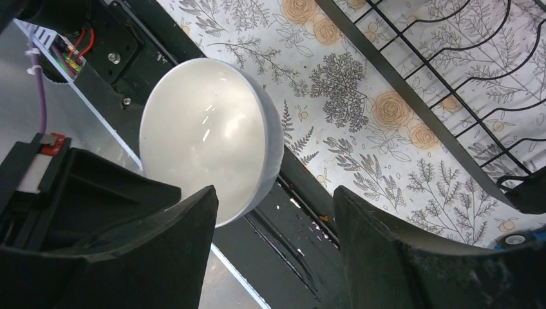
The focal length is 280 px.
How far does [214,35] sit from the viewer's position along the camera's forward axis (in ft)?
1.048

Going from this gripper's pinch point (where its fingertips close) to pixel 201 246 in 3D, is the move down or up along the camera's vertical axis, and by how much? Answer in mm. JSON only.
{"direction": "down", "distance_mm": 20}

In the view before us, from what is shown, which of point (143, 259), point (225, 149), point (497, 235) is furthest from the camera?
point (497, 235)

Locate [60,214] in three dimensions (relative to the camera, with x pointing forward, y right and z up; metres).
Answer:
(0.152, -0.119, -0.031)

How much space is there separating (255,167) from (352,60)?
0.160 meters

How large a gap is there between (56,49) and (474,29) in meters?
0.502

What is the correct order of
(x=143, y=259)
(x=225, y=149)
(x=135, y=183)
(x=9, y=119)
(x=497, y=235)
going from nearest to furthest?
(x=143, y=259) → (x=135, y=183) → (x=225, y=149) → (x=497, y=235) → (x=9, y=119)

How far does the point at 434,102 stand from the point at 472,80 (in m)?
0.037

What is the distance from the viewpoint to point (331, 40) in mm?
290

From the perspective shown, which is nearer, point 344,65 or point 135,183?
point 135,183

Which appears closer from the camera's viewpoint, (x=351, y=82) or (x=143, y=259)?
(x=143, y=259)

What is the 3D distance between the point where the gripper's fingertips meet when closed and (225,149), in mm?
101

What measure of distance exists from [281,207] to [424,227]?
0.155 m

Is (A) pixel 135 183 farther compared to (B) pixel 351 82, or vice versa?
(B) pixel 351 82

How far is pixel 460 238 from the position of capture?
0.285 metres

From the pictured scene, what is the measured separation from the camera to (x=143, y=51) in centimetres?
34.4

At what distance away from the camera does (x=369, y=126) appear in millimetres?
293

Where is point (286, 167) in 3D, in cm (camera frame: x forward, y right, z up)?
(32.4, 1.2, -1.2)

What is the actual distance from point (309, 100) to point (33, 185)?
0.792ft

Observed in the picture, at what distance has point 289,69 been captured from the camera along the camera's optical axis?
30.5 cm

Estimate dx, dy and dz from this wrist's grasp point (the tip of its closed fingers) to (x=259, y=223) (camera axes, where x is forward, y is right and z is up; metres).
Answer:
(0.187, -0.019, -0.061)

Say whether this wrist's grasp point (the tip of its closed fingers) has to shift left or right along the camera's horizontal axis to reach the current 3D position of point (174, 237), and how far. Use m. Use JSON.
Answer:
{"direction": "left", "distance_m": 0.032}

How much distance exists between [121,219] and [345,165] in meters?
0.219

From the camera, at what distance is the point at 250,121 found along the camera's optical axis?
225 mm

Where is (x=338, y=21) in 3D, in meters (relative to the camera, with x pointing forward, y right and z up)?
(0.283, 0.065, 0.139)

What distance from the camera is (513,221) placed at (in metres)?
0.272

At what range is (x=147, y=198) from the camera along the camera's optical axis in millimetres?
200
